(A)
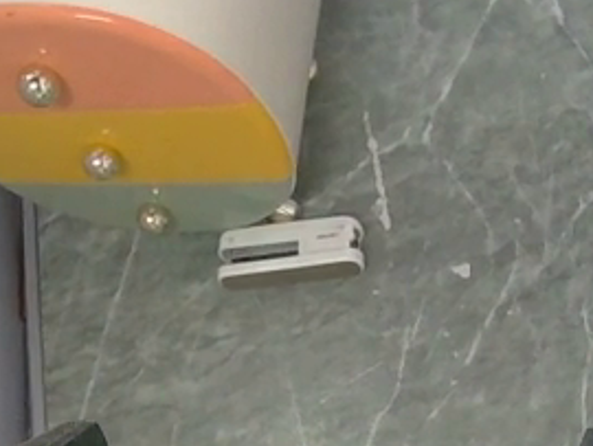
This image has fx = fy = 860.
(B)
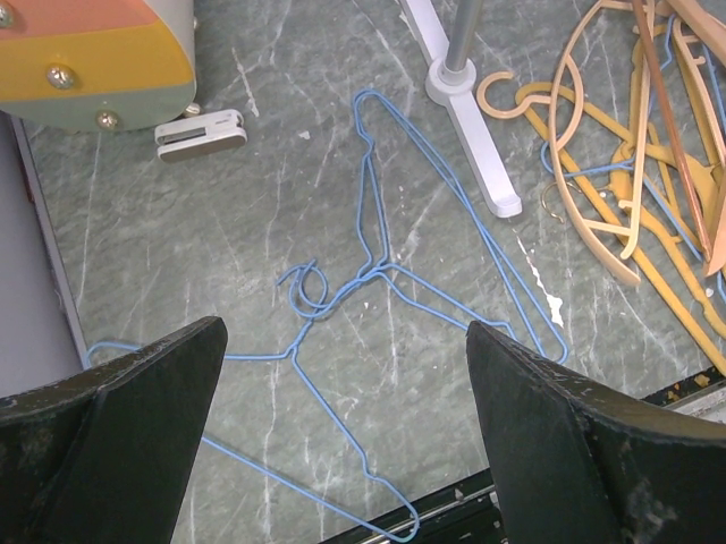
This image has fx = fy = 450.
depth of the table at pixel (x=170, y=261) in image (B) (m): 0.52
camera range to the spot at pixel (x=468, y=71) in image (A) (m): 0.68
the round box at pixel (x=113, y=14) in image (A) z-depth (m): 0.45
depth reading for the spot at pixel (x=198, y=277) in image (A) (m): 0.66
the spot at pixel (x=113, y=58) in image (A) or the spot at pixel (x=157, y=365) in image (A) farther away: spot at pixel (x=157, y=365) in image (A)
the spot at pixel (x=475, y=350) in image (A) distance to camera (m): 0.57
